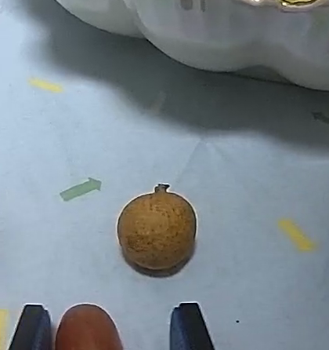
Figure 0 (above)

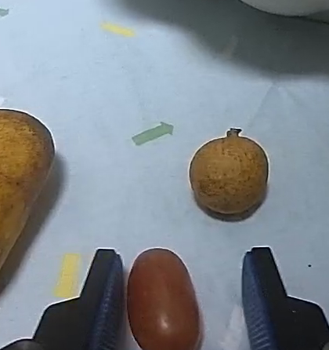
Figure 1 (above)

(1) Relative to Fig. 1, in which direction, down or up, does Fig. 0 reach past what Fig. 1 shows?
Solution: up
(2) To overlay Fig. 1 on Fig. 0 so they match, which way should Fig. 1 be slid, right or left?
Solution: left
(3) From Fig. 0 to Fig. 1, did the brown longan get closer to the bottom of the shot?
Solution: no
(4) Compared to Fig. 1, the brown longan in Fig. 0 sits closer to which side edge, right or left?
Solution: left
